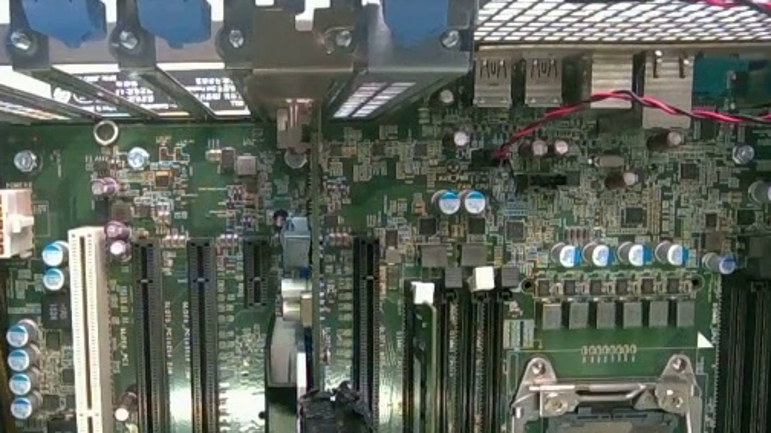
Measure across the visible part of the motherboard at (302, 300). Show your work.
Actual size: about 27.3 cm
Endpoints: (9, 290), (720, 315)
Apparent size = sqrt((720 - 9)^2 + (315 - 290)^2) = 711 px
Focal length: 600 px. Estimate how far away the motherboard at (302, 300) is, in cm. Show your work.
Distance = focal length * actual size / apparent size = 600 * 27.3 / 711 = 23.0 cm
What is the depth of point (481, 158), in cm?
22.5
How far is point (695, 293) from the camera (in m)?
0.231
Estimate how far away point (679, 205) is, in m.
0.229
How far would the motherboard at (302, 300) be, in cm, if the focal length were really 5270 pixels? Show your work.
Distance = focal length * actual size / apparent size = 5270 * 27.3 / 711 = 202.4 cm
